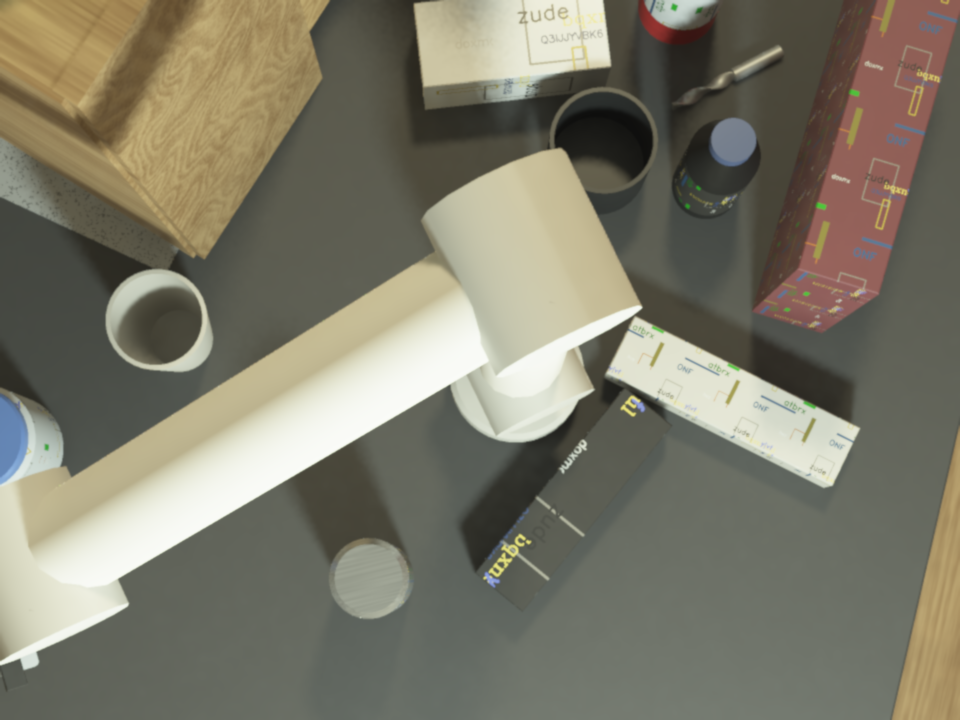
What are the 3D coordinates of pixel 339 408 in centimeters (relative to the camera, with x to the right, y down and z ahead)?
(-6.6, 2.3, 90.3)

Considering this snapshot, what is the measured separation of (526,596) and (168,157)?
0.41 m

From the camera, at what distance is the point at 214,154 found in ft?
4.16

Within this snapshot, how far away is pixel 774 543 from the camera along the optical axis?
1404 mm

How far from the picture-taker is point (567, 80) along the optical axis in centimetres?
140.0

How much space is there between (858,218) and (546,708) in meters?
0.43

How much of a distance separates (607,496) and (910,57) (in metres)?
0.37

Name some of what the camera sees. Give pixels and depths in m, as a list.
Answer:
- box [731,402]: 1.381 m

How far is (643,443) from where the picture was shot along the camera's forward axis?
137.2 cm

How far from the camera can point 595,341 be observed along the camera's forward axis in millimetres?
1420

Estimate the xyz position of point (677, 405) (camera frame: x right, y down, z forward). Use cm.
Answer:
(14.2, 3.3, 138.1)

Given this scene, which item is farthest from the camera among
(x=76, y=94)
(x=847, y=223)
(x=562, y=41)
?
(x=562, y=41)

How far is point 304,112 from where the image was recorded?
1.44 metres

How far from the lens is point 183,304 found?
4.582 feet

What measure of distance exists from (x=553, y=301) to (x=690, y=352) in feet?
1.82

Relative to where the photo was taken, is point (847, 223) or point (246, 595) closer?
point (847, 223)

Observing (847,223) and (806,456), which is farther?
(806,456)

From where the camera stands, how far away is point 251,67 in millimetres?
1228
